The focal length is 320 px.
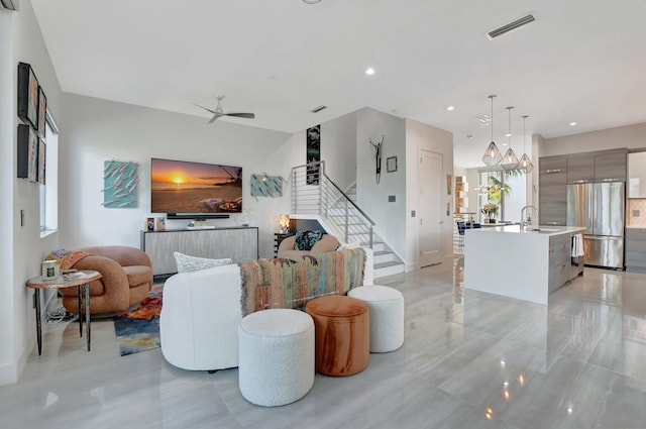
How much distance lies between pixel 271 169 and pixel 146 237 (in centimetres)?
296

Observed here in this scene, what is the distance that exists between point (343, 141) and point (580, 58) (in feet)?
18.4

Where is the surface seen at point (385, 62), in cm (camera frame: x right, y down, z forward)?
(74, -182, 378)

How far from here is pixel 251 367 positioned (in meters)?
1.98

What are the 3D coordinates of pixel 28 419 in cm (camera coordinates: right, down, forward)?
(-170, 118, 183)

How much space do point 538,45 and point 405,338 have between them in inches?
132

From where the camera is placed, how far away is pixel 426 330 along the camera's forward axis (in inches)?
125

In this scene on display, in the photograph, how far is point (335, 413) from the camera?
1.89m

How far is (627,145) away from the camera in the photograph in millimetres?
6465

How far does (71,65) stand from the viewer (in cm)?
396

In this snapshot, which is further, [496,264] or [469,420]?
[496,264]

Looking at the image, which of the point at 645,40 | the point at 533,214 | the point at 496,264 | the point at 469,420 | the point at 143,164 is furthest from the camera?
the point at 533,214

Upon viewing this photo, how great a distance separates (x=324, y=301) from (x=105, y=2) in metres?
3.19

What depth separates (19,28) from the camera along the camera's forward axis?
243 centimetres

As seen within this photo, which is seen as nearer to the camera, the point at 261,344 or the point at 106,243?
the point at 261,344

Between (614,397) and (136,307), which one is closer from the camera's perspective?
(614,397)

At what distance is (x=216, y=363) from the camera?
2.34 meters

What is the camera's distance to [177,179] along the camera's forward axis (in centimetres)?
579

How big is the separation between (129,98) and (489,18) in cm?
518

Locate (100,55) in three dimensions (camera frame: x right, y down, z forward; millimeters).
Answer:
(-2599, -1862, 3695)

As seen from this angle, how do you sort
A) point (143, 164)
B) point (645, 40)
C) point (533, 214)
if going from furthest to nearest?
1. point (533, 214)
2. point (143, 164)
3. point (645, 40)

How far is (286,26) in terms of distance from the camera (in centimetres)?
307

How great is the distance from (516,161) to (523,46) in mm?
2342
